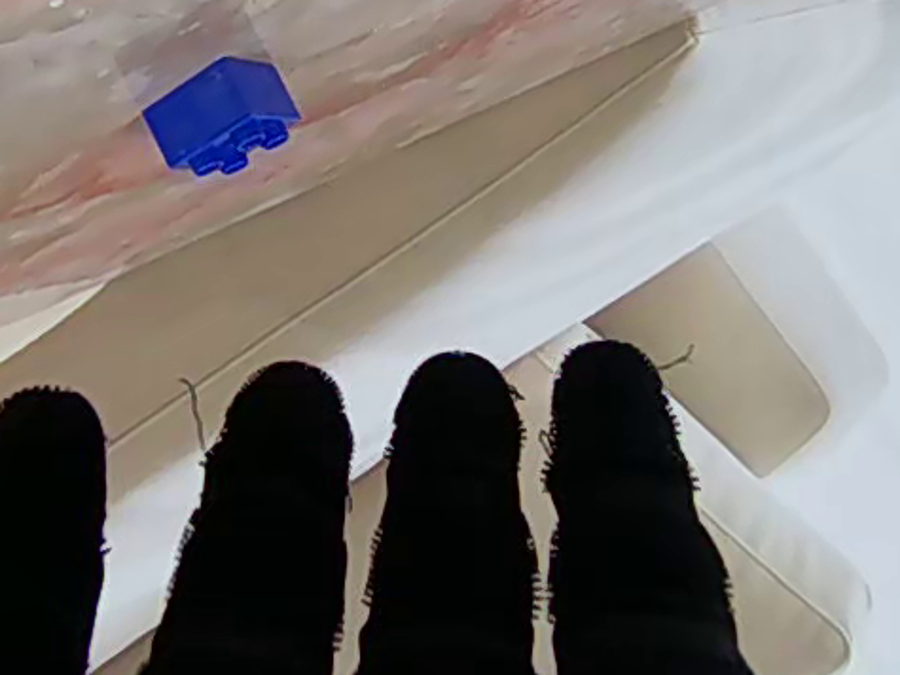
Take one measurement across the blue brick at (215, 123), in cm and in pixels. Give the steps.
True span ≈ 4.1 cm
Opposite edges: (163, 157), (282, 82)
Span in pixels = √((282 − 163)² + (157 − 82)²) = 141 px
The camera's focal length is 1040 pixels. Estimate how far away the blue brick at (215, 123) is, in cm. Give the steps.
Depth = focal length × true span / span in pixels = 1040 × 4.1 / 141 = 30.2 cm
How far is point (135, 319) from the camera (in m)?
0.48
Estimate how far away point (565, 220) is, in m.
0.56
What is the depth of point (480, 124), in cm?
55.8
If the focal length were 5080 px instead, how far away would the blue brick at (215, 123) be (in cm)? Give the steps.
Depth = focal length × true span / span in pixels = 5080 × 4.1 / 141 = 147.7 cm
